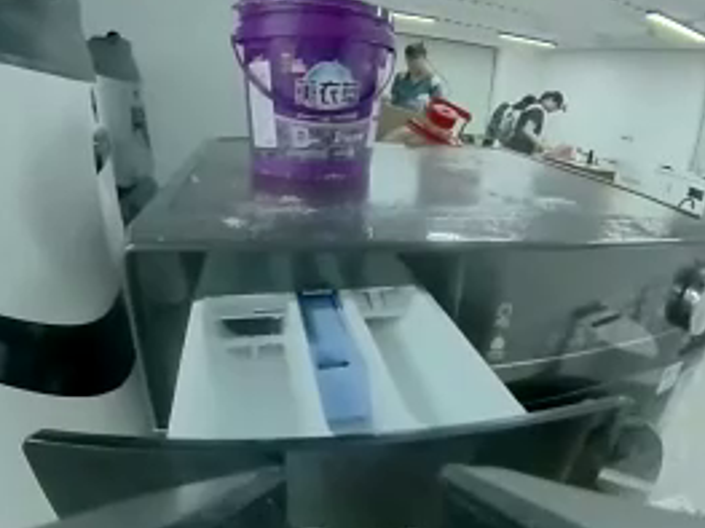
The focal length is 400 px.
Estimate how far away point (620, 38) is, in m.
4.925
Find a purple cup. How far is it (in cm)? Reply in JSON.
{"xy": [317, 54], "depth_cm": 36.3}
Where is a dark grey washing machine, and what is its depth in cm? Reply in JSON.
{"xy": [585, 293], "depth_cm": 30.2}
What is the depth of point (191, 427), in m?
0.138
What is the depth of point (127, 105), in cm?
110.6
